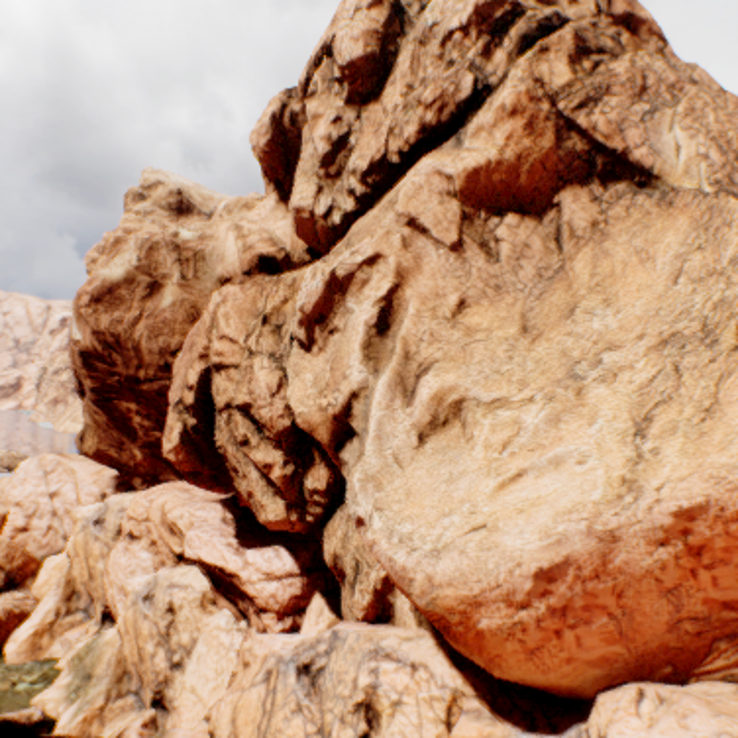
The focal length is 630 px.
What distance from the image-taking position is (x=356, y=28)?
21.4m

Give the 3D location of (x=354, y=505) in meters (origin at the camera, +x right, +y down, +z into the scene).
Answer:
(-0.38, 3.21, 14.51)

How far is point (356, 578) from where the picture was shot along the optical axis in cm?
1847

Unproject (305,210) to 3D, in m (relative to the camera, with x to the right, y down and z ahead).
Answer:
(-2.40, -5.68, 23.14)

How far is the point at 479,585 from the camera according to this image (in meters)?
12.3

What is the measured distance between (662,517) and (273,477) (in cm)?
1128

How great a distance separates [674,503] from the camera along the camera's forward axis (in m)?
13.0

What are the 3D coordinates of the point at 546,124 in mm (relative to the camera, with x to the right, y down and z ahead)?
(5236, -7256, 19748)

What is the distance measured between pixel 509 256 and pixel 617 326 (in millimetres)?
3922

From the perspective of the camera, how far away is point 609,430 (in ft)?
48.1

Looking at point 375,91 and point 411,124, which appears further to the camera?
point 375,91

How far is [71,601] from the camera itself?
3721 cm

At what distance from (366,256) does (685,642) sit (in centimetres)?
1244

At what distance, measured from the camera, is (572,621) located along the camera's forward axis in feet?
42.8

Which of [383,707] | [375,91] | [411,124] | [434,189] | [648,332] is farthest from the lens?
[375,91]

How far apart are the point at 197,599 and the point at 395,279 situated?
17766 millimetres

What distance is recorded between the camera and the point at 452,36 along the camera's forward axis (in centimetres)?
2094

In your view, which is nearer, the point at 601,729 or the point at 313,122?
the point at 601,729

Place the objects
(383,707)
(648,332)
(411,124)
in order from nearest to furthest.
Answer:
(383,707)
(648,332)
(411,124)

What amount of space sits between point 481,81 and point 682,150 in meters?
6.62

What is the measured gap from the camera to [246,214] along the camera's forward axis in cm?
3009

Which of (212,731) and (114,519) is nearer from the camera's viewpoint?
(212,731)

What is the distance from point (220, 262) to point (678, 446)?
22.5m
